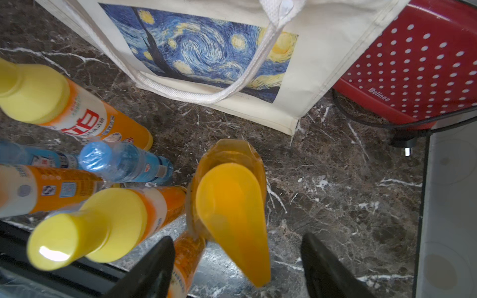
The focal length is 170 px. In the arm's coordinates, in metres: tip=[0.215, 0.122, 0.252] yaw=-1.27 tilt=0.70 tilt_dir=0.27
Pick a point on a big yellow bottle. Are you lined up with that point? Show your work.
Big yellow bottle: pixel (42, 99)
Spot straight below the gripper: (234, 206)
Offset right in the picture ≈ -0.175 m
Offset up in the picture ≈ 0.098 m
Picture right, in the arm's axes = (cos(yaw), sin(yaw)) = (cos(-1.27), sin(-1.27)) = (0.296, -0.955)
Picture up, in the arm's axes = (-sin(yaw), cos(yaw)) = (0.955, 0.296)
Move = offset right × picture right + offset up × picture up = -0.175 × (0.296, -0.955) + 0.098 × (0.955, 0.296) = (0.042, 0.196) m
New position = tip + move = (0.215, 0.122) + (0.042, 0.196) = (0.257, 0.318) m
Distance to move = √(0.042² + 0.196²) = 0.200 m
Lined up (within 0.02 m)? 0.200 ≥ 0.02, so no
